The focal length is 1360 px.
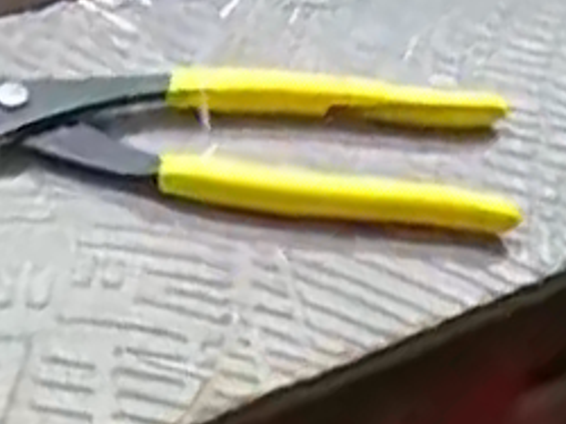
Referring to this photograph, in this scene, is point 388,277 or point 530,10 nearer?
point 388,277

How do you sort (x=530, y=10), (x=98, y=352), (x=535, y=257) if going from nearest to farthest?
1. (x=98, y=352)
2. (x=535, y=257)
3. (x=530, y=10)

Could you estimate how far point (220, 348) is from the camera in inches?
14.87

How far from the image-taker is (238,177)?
410 millimetres

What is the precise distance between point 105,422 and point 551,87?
199 mm

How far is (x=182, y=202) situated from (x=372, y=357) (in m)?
0.073

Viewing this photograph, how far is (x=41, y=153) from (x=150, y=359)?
0.078 m

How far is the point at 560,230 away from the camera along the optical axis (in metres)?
0.421

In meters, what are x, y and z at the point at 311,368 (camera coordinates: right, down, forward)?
(0.008, 0.042, 0.377)

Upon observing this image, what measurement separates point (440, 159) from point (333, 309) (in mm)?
68

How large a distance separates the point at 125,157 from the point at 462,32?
0.134 metres

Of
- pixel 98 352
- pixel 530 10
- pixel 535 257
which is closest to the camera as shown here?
pixel 98 352

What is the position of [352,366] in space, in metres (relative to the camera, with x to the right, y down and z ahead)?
(0.019, 0.042, 0.381)

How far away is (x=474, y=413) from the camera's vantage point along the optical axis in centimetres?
104.1

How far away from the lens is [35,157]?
0.409 meters

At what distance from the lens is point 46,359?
1.209 feet

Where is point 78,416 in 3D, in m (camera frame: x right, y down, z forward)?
(-0.053, 0.053, 0.358)

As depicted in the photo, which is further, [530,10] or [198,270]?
[530,10]

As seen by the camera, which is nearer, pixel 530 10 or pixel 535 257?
pixel 535 257

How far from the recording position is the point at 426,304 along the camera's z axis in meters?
0.397

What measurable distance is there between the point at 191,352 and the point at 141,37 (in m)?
0.125

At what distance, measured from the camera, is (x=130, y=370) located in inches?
14.49

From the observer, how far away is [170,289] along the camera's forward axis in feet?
1.274
